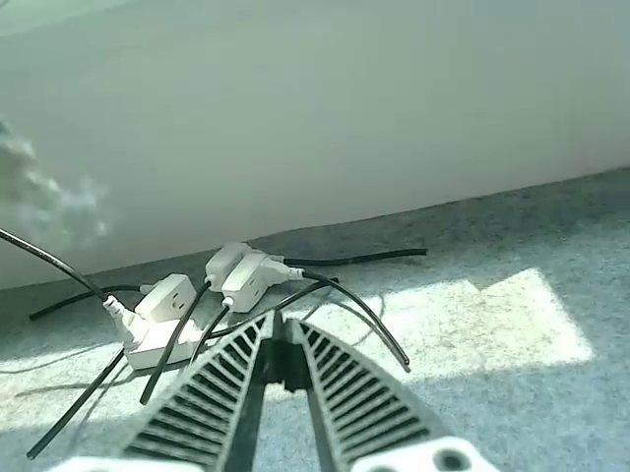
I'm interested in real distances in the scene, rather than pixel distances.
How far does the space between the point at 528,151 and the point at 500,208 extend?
0.250 feet

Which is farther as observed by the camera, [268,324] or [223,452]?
[268,324]

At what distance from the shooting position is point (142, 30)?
0.413m

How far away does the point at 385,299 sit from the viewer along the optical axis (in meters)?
0.385

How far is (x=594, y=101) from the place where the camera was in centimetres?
45.7

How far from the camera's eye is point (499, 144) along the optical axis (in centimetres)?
48.2

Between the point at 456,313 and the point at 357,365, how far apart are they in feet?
0.872

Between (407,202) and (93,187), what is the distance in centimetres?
35.9

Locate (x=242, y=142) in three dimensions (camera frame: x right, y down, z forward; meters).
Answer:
(-0.091, -0.102, 0.476)

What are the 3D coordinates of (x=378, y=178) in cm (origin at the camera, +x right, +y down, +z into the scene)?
(5.7, -6.6, 50.0)

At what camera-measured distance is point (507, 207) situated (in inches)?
18.40

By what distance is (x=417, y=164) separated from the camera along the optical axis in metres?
0.492

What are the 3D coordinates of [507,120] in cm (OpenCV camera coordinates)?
(18.9, -12.3, 46.9)

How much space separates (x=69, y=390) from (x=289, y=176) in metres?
0.296

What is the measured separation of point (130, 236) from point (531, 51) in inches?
19.17

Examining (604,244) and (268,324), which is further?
(604,244)

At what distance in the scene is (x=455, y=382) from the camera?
29.5 cm

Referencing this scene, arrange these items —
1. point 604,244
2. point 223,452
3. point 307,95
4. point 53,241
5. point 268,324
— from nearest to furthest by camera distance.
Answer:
point 223,452 → point 268,324 → point 604,244 → point 307,95 → point 53,241

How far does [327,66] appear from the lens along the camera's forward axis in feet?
1.419

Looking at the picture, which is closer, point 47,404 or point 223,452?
point 223,452

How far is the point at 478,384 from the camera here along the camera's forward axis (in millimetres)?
289

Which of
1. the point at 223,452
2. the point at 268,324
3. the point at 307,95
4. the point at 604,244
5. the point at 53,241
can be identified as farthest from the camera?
the point at 53,241

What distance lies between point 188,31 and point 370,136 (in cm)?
20.3
